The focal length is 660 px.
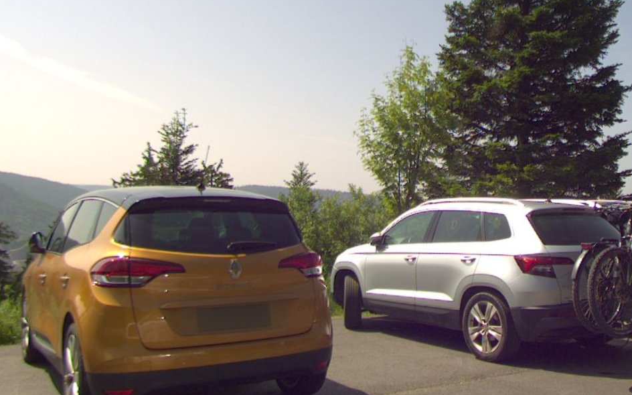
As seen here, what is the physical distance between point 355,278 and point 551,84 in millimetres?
10383

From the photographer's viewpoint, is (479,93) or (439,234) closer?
(439,234)

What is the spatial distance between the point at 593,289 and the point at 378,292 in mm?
3236

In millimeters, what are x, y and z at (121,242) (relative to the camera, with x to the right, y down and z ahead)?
(-1240, 277, 4421)

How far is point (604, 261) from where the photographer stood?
6076mm

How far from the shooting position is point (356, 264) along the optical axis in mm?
8541

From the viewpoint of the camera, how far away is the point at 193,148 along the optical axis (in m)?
22.7

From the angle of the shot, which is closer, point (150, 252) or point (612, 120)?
point (150, 252)

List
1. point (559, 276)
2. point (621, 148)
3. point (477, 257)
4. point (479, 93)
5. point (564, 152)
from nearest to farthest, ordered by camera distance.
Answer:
point (559, 276) < point (477, 257) < point (479, 93) < point (621, 148) < point (564, 152)

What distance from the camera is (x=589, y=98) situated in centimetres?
1625

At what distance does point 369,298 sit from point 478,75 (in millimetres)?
10139

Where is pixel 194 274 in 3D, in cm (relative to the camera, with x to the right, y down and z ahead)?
(-77, 47, 436)

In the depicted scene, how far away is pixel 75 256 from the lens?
5021mm

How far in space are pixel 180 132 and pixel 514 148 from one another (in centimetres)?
1146

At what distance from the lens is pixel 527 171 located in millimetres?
15582

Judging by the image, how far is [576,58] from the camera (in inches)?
663

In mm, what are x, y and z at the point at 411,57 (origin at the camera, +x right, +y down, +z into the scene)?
(1808, -2530, 12405)

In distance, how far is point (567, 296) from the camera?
19.5 ft

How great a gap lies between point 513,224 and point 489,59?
1231 cm

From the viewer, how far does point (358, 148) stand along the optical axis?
41.5 ft

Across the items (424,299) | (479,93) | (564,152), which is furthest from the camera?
(564,152)

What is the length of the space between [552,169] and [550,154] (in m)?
1.66

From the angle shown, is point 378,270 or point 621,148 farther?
point 621,148
